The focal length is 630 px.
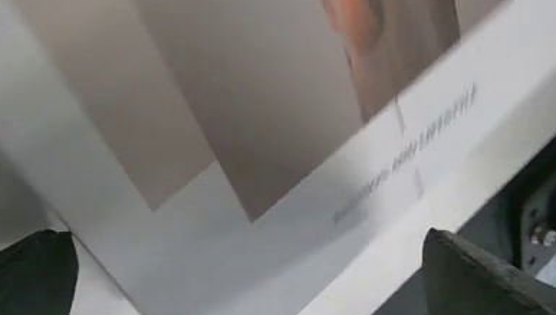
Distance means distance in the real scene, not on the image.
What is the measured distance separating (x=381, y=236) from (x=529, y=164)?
111 millimetres

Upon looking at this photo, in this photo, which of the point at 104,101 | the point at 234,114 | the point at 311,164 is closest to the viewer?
the point at 104,101

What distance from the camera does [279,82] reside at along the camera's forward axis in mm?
181

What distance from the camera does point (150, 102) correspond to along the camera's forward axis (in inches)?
6.11

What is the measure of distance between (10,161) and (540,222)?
28.8 centimetres

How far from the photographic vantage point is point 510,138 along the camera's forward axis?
29.3 cm

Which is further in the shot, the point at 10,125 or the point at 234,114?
the point at 234,114

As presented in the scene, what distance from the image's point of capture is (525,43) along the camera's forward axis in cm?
26.5

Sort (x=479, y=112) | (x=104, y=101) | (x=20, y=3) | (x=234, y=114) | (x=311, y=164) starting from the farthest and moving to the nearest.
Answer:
1. (x=479, y=112)
2. (x=311, y=164)
3. (x=234, y=114)
4. (x=104, y=101)
5. (x=20, y=3)

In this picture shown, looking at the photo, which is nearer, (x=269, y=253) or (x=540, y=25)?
(x=269, y=253)

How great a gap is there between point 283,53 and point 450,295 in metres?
0.083

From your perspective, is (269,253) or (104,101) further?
(269,253)

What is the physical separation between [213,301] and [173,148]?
0.060 meters

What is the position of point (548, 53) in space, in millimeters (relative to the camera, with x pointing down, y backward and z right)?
(-46, -282, 120)

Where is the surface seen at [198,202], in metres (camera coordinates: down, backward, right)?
(0.013, -0.179, -0.023)

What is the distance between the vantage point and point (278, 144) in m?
0.191

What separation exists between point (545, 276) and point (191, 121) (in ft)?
0.940

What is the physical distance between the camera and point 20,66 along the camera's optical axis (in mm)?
131

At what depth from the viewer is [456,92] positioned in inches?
9.63

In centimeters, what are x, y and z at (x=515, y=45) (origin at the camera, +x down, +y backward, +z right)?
(-4.6, -26.0, 9.7)

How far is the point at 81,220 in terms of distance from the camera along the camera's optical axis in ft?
0.511

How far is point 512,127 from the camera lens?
0.289 meters

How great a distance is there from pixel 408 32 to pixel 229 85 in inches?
2.92
